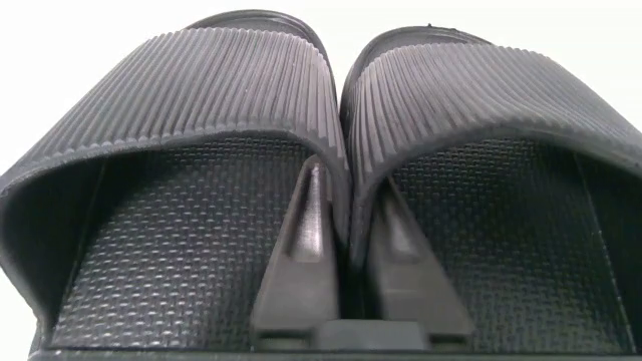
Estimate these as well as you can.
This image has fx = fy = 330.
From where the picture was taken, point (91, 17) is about 274 millimeters away.
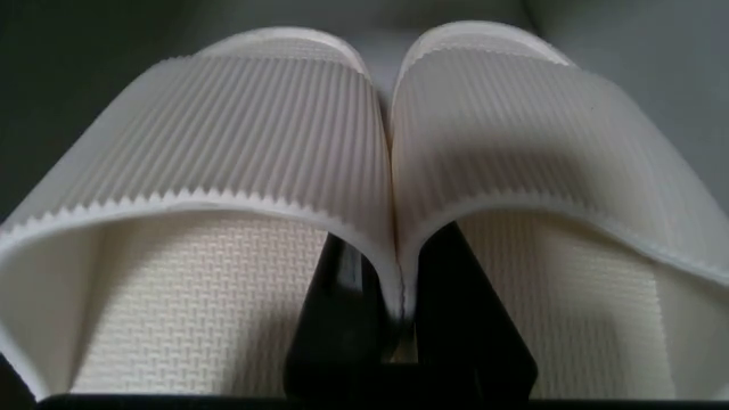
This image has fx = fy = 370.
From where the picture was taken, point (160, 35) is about 245 millimeters away.
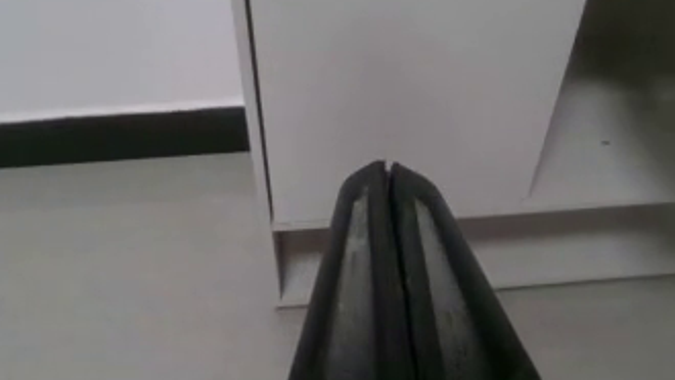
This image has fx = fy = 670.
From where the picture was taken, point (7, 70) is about 843 millimeters away.
